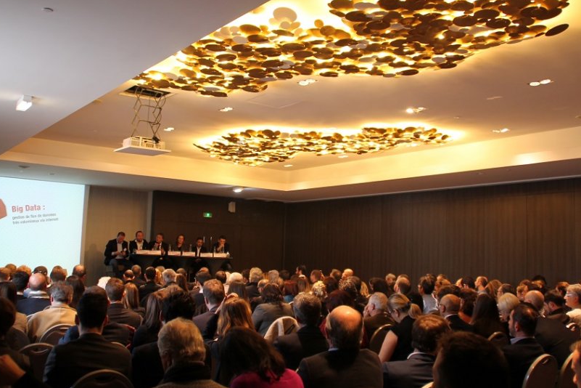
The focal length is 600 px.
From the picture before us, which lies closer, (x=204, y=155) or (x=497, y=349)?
(x=497, y=349)

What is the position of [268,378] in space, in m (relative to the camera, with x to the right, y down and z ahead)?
(-0.11, 0.91, 3.01)

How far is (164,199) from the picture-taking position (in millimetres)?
17976

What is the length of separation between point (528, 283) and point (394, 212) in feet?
24.4

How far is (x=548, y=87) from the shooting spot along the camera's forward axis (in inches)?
335

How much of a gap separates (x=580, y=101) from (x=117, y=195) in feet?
42.6

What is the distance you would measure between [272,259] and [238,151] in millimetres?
7362

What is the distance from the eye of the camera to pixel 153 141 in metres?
10.0

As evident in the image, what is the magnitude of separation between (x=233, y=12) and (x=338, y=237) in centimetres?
1393

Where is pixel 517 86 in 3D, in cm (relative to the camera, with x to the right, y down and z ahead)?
(321, -151, 850)

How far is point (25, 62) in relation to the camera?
6232 millimetres

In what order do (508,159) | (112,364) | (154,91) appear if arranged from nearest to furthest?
1. (112,364)
2. (154,91)
3. (508,159)

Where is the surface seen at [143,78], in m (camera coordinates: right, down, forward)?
(-2.02, -1.59, 8.26)

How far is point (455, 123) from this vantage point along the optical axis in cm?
1084

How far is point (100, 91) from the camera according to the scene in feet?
24.0

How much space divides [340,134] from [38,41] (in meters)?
7.17

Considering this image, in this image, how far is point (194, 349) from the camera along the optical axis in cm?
278

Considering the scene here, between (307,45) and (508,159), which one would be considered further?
(508,159)

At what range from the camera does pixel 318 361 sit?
10.8 feet

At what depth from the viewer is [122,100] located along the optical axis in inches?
383

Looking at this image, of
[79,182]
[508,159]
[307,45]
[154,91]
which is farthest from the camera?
[79,182]

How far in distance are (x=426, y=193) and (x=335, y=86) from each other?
8.01 metres

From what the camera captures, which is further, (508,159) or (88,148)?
(88,148)
